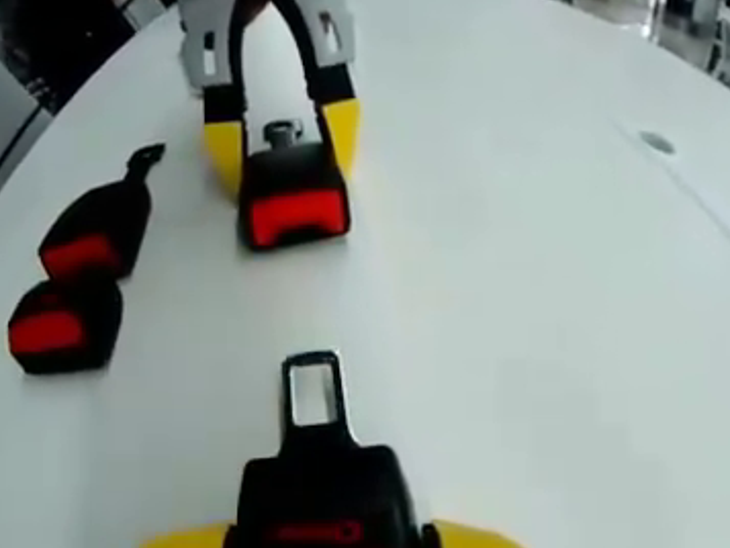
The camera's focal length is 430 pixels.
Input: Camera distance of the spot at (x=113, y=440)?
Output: The spot at (x=113, y=440) sits about 13.8 centimeters away.
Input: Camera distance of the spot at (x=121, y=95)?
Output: The spot at (x=121, y=95) sits about 43.3 centimeters away.
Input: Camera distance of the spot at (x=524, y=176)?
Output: The spot at (x=524, y=176) sits about 26.0 centimeters away.
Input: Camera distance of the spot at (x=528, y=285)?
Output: The spot at (x=528, y=285) sits about 19.3 centimeters away.
